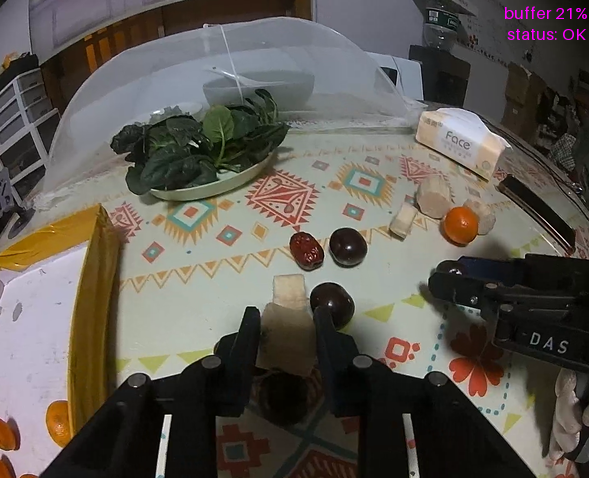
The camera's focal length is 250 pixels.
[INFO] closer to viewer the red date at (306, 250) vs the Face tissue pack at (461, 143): the red date
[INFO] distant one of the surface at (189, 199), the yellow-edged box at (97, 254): the surface at (189, 199)
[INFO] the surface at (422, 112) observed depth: 32.6 cm
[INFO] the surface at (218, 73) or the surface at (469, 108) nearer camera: the surface at (218, 73)
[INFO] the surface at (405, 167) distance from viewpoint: 29.1 cm
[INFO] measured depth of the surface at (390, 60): 73.2 cm
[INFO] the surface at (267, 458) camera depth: 9.2 cm
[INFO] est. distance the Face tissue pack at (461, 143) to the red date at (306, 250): 29.9 cm
